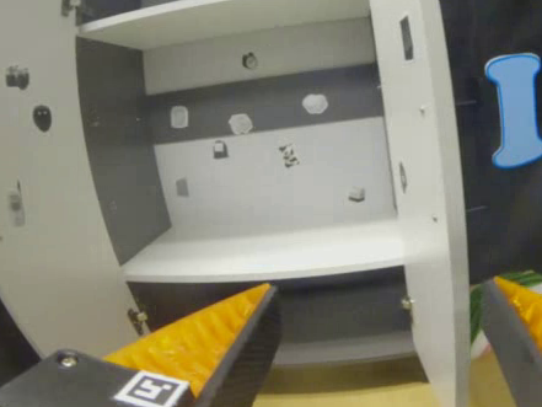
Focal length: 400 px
> From where the camera sits, does the spot at pixel column 487, row 267 lie nearer than the spot at pixel column 301, row 401? Write 1 for yes and 0 for no.
0
> From where the camera sits, does the spot at pixel column 42, row 204 lie nearer than the spot at pixel column 343, row 112? Write 1 for yes and 0 for no.
1
> From where the camera sits, does the spot at pixel column 187, row 237 lie nearer than the spot at pixel column 534, row 346? Write 1 for yes and 0 for no.
0
> Checking: how far is the spot at pixel column 188, row 153 from my camera right now? Answer in meters.
0.864 m.
> Next, the distance between the spot at pixel column 487, row 267 and the spot at pixel column 343, row 112. Answer in meters.
0.640 m.
